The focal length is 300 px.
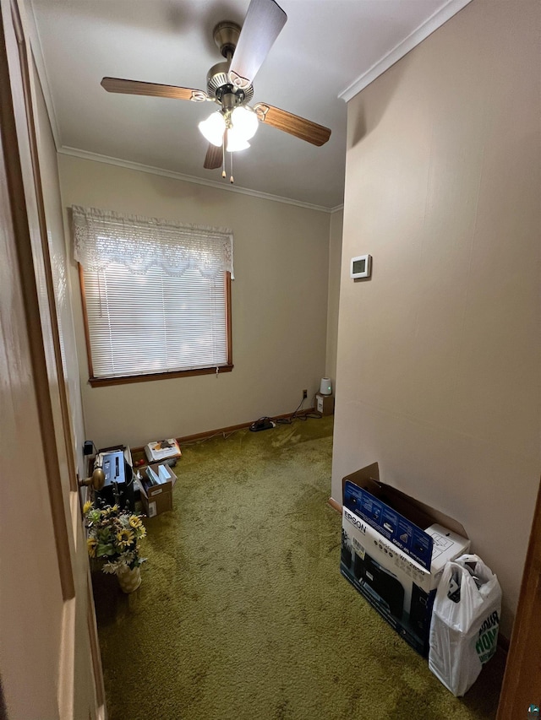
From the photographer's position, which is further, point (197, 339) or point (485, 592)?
point (197, 339)

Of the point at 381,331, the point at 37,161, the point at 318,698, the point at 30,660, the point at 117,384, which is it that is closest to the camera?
the point at 30,660

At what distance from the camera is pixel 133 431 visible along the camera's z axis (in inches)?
111

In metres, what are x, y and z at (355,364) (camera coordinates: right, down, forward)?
(0.54, 0.03, 1.88)

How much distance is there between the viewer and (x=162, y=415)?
2955 mm

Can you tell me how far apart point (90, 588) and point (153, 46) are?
235cm

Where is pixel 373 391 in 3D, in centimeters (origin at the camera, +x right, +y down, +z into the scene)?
(61, 19, 178)

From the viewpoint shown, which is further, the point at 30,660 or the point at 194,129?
the point at 194,129

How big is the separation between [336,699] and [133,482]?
1.53 metres

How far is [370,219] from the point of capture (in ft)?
5.52

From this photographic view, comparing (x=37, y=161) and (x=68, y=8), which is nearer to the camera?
(x=37, y=161)

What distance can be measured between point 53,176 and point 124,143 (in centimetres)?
60

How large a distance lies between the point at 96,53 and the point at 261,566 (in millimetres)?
2790

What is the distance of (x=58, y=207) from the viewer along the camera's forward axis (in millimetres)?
2053

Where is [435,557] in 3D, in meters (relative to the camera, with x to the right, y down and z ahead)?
(0.70, 0.84, 1.26)

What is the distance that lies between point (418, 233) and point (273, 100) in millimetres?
1237

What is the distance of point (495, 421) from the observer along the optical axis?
1.24m

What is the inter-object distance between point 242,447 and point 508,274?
255 cm

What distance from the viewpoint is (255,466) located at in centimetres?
270

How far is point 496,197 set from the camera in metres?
1.17

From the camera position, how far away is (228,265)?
3.03 meters

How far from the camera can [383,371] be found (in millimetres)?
1703

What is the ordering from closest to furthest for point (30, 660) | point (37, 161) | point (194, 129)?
point (30, 660) < point (37, 161) < point (194, 129)
